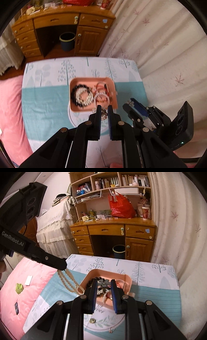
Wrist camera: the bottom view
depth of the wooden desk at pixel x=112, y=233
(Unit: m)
0.902 m
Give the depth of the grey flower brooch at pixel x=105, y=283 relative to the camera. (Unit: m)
0.126 m
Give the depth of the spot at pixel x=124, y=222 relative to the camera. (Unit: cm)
75.8 cm
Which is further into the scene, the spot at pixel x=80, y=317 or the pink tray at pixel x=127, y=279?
the pink tray at pixel x=127, y=279
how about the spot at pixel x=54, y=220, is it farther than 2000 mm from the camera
nope
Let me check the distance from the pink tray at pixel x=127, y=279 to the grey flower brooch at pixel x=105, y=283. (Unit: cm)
18.5 cm
